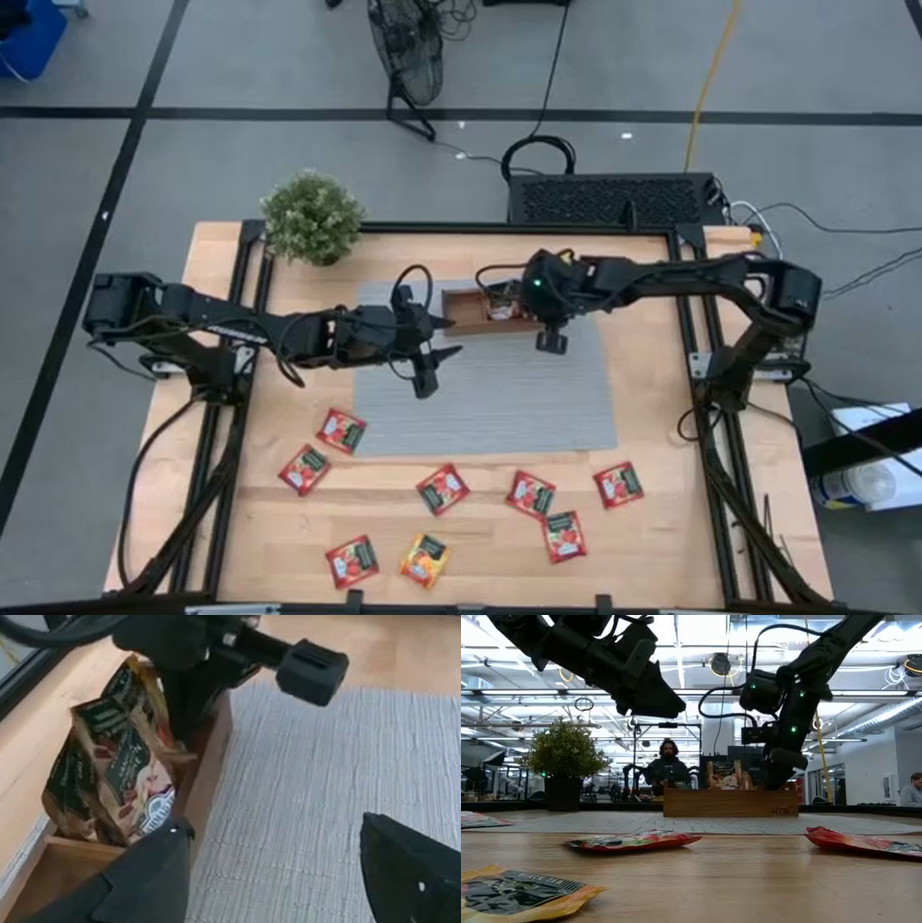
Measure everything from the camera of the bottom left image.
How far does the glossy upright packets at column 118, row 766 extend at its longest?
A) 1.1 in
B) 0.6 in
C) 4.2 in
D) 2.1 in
C
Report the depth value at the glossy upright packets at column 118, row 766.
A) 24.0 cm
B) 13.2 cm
A
